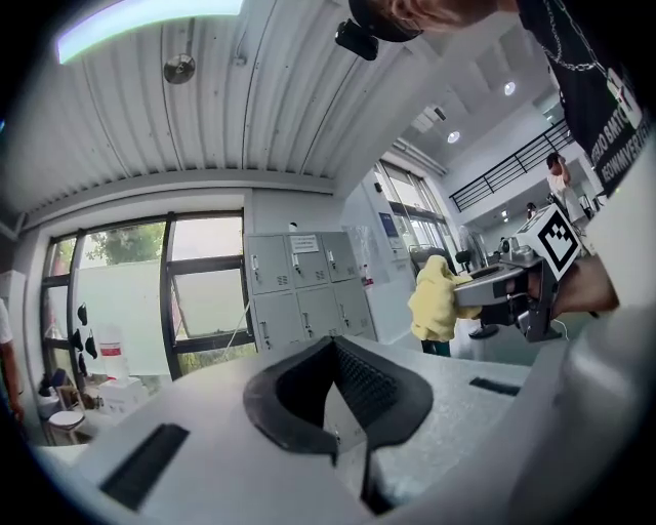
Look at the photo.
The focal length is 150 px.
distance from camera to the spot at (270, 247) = 4 ft
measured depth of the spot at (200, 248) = 5 ft
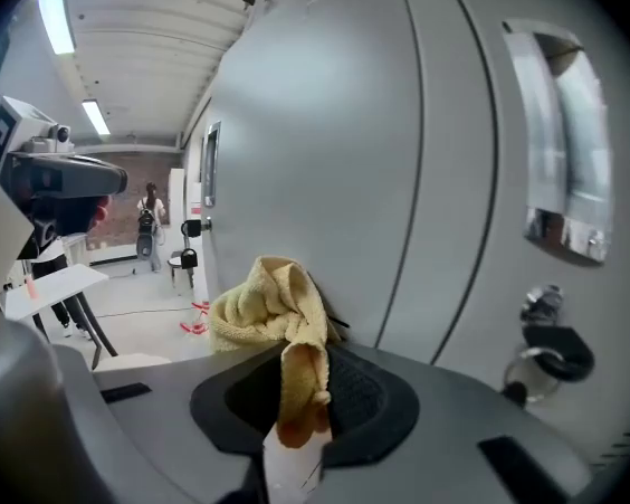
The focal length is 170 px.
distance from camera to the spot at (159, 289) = 6 ft
